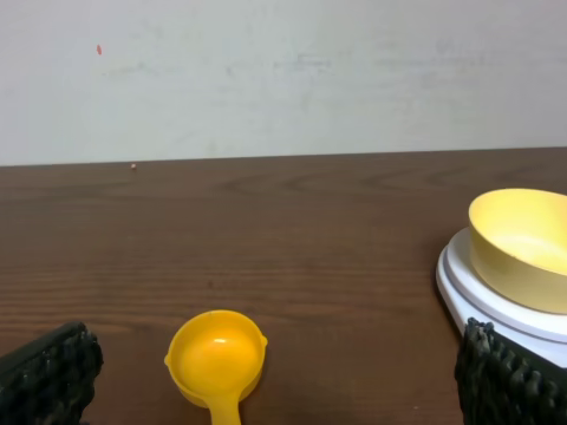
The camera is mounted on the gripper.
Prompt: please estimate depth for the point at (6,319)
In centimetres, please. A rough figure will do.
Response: 32cm.

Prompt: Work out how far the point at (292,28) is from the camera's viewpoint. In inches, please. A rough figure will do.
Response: 20in.

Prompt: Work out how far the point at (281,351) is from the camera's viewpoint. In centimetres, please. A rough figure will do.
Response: 29cm.

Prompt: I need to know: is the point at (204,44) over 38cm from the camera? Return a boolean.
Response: True

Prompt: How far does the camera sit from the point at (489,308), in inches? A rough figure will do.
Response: 11in.

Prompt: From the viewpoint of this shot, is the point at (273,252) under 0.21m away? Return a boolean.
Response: False

